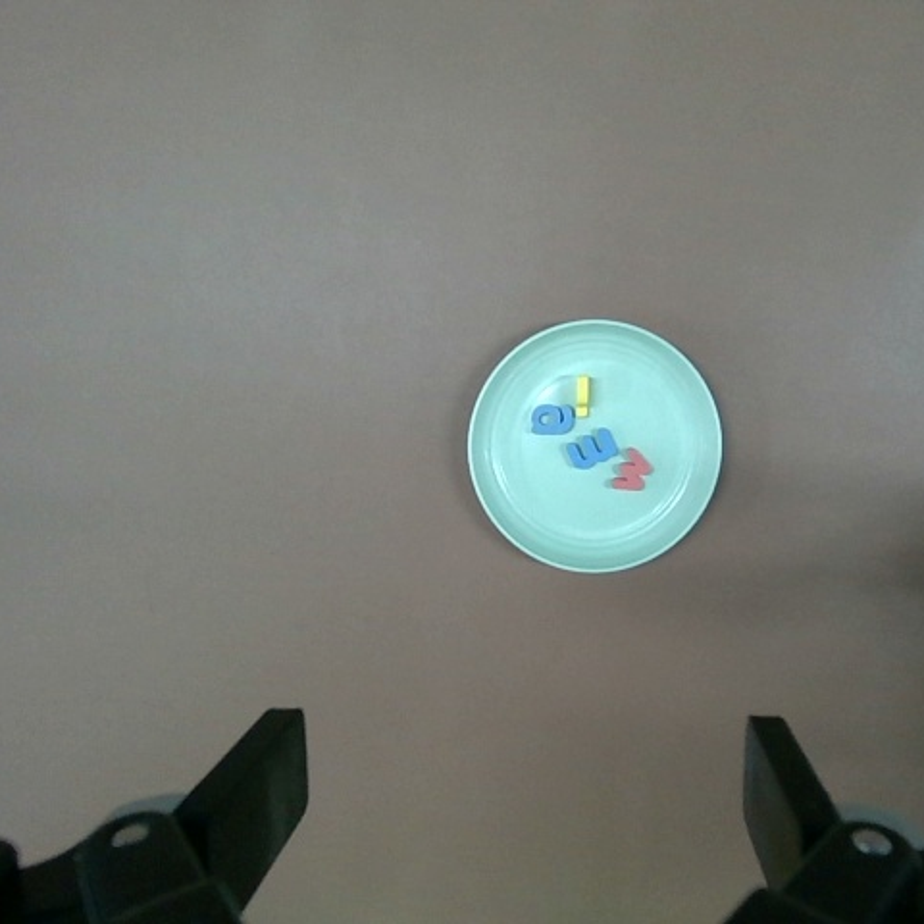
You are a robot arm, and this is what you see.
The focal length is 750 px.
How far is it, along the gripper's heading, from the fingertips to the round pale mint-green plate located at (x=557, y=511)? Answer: Estimated 45 cm.
